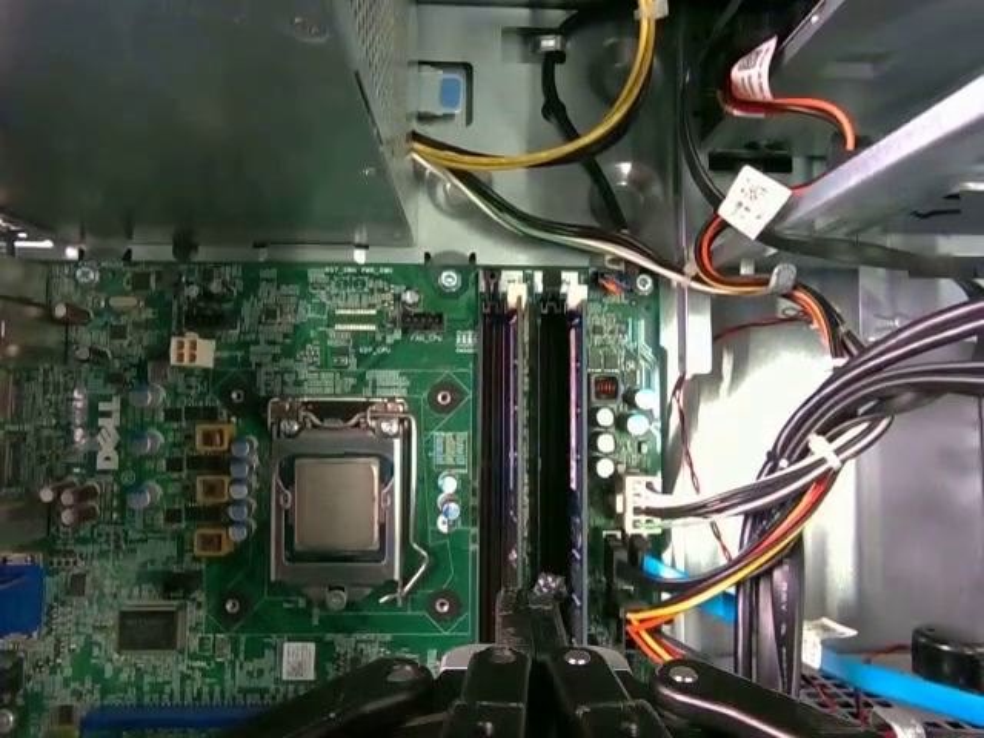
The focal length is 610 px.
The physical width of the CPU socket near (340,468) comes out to 4.6 cm.
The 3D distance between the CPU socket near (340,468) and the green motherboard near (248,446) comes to 3.3 cm.
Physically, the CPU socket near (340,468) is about 6.7 cm in length.
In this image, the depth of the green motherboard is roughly 21.3 cm.
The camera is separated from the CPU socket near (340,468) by 21.5 cm.
